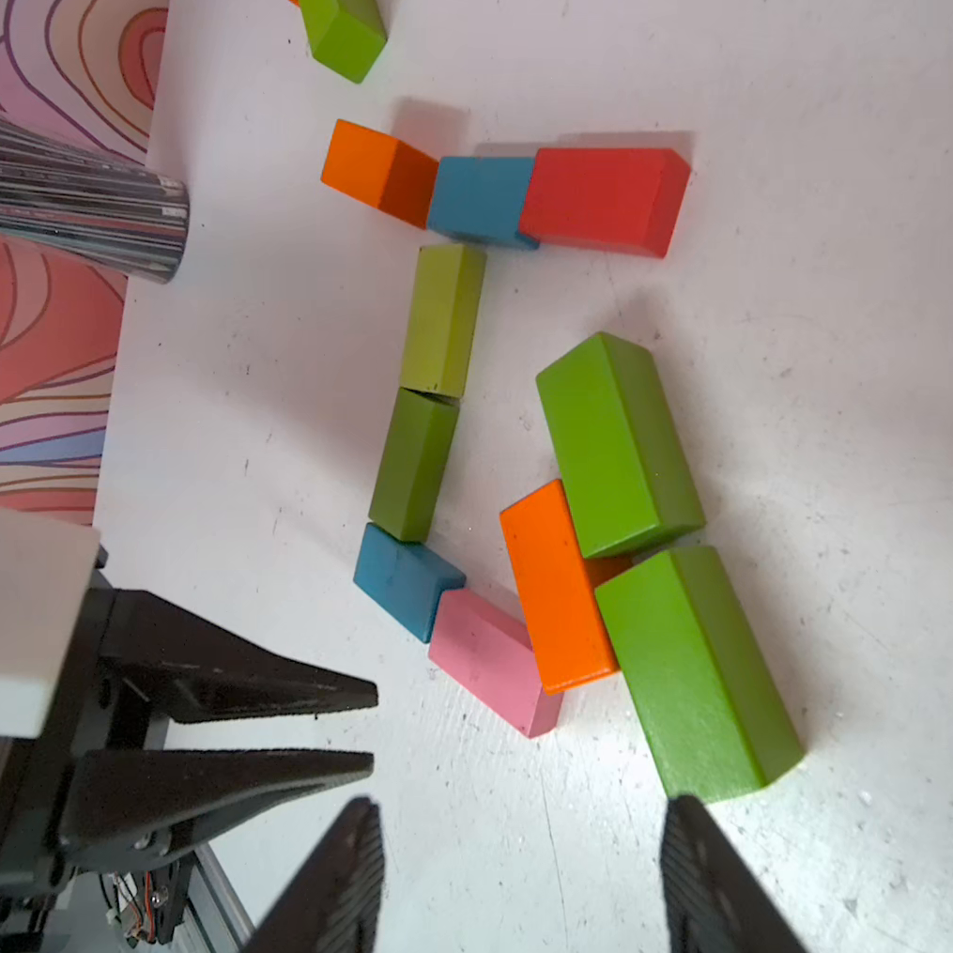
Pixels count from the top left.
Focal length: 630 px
Prompt: Could you tell me the width of the green block at [711, 709]? I need it in inches.
Response: 1.5

Prompt: Order the green block at [711, 709] and the red block at [604, 196] by distance to the camera: which is closest?
Response: green block

Prompt: Of the orange block at [554, 576] and the pink block at [479, 638], which sits deeper in the scene?
Response: pink block

Prompt: In the actual world, the green block at [711, 709] is how far from the red block at [604, 196]? I need it in inches.
Response: 6.2

